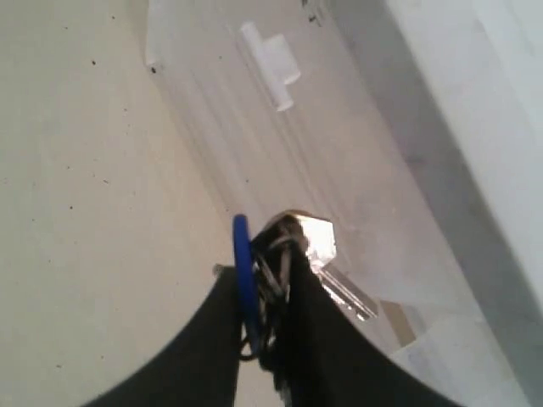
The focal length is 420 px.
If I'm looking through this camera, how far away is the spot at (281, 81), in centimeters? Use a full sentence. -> The spot at (281, 81) lies at roughly 13.6 cm from the camera.
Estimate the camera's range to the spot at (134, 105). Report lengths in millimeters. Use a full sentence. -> The distance between the lens and the spot at (134, 105) is 297 mm.
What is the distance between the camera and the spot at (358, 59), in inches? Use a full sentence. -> The distance between the lens and the spot at (358, 59) is 3.8 in.
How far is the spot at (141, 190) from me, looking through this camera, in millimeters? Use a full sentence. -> The z-distance from the camera to the spot at (141, 190) is 289 mm.
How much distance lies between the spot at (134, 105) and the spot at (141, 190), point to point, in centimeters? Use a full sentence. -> The distance separating the spot at (134, 105) and the spot at (141, 190) is roughly 6.1 cm.
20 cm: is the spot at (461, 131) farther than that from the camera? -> no
